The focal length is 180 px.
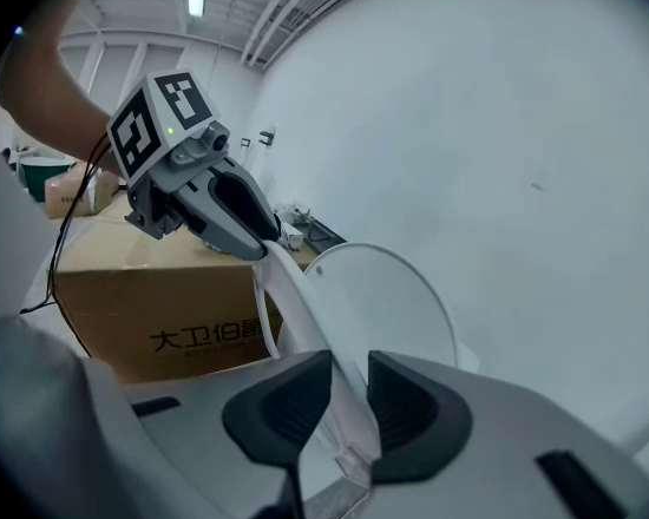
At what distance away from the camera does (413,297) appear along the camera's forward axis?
0.20m

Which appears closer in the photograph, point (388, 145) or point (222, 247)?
point (222, 247)

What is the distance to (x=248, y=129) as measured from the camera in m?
2.38

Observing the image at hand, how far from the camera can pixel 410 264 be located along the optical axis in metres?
0.21

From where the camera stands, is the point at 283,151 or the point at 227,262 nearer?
the point at 227,262

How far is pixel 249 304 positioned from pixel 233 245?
382 millimetres

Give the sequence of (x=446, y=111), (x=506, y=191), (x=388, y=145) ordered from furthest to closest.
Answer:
(x=388, y=145) → (x=446, y=111) → (x=506, y=191)

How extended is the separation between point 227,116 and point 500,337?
157.34 inches

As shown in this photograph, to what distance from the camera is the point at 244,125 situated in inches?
103.85

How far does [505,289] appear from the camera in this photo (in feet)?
0.81

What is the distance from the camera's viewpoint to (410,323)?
199mm

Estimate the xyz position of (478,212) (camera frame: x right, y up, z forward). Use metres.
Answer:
(0.322, 0.103, 0.291)

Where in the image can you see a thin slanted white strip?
(302,311)

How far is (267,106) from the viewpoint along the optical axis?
5.587 ft

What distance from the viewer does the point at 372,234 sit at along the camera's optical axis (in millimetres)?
530

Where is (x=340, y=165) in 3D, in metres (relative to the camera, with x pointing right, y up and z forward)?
(0.056, 0.367, 0.653)

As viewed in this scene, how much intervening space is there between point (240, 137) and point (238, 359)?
11.323ft

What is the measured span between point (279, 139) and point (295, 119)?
254mm
